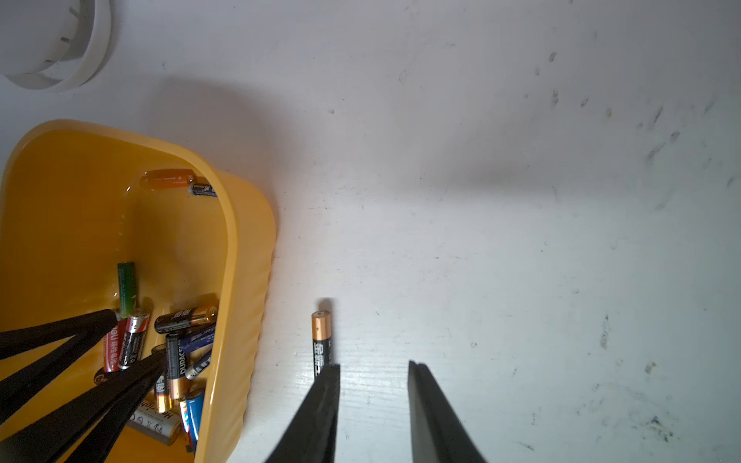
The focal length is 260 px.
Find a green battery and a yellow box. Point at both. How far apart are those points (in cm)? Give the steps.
Green battery: pixel (127, 271), depth: about 21.5 cm
Yellow box: pixel (83, 220), depth: about 19.8 cm
Offset across the image: about 4.2 cm
Depth offset = 21.5 - 19.8 = 1.7 cm
Total distance = sqrt(offset across the image^2 + depth offset^2) = sqrt(4.2^2 + 1.7^2) = 4.5 cm
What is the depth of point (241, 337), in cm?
16.7
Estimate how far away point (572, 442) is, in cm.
17.6
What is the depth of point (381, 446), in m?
0.196
